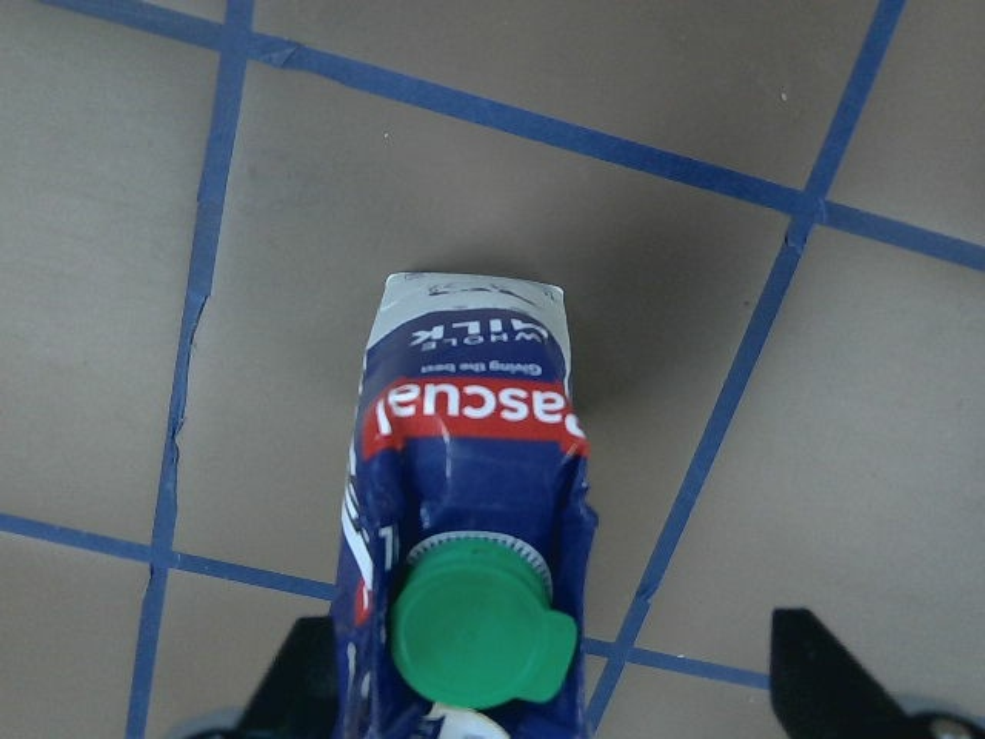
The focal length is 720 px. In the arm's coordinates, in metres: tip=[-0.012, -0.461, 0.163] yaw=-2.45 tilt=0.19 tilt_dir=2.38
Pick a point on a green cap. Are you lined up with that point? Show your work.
Green cap: at (471, 635)
Where the gripper would land: (548, 627)
Offset right in the picture ≈ -0.016 m
Offset up in the picture ≈ 0.016 m
Picture right, in the arm's axes = (cos(yaw), sin(yaw)) = (cos(-2.45), sin(-2.45)) = (-0.770, -0.638)
Picture up, in the arm's axes = (-sin(yaw), cos(yaw)) = (0.638, -0.770)
Move = offset right × picture right + offset up × picture up = -0.016 × (-0.770, -0.638) + 0.016 × (0.638, -0.770) = (0.023, -0.002) m
Target = tip + move = (-0.012, -0.461) + (0.023, -0.002) = (0.011, -0.463) m
Length of the move = √(0.023² + (-0.002)²) = 0.023 m
Lined up (within 0.02 m)? 0.023 ≥ 0.02, so no
